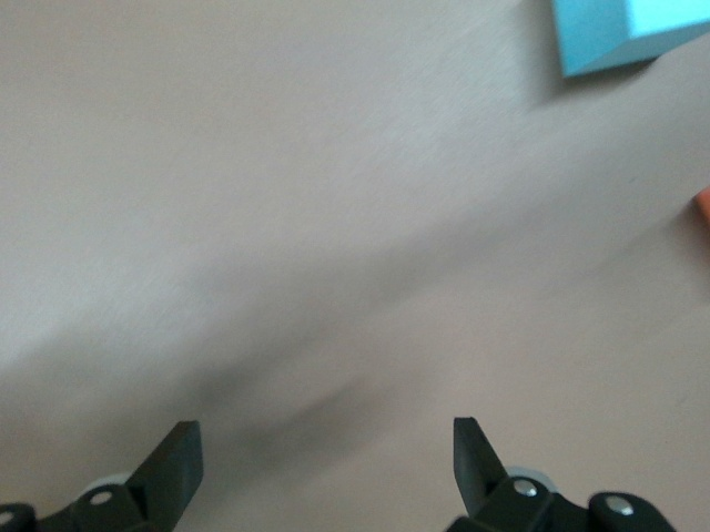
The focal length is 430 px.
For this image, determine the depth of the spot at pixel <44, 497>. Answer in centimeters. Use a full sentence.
The spot at pixel <44, 497> appears at a camera distance of 30 cm.
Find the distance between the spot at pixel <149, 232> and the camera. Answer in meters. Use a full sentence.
The spot at pixel <149, 232> sits 0.27 m from the camera.
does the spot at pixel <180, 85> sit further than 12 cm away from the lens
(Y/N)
Y
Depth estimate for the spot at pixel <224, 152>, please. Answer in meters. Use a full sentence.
Along the camera's viewing axis, the spot at pixel <224, 152> is 0.26 m out.
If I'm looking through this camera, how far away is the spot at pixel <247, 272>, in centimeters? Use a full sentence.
Relative to the camera, the spot at pixel <247, 272> sits at a depth of 27 cm.
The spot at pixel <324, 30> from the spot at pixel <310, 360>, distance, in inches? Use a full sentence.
The direct distance between the spot at pixel <324, 30> and the spot at pixel <310, 360> works out to 8 in.
